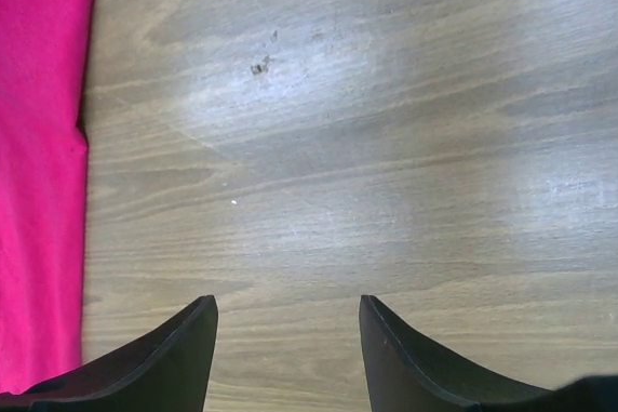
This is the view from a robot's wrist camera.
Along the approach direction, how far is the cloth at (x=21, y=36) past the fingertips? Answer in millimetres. 145 millimetres.
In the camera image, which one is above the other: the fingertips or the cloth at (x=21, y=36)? The cloth at (x=21, y=36).
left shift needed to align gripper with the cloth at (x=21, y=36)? yes
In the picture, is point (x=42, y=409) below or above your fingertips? Below.
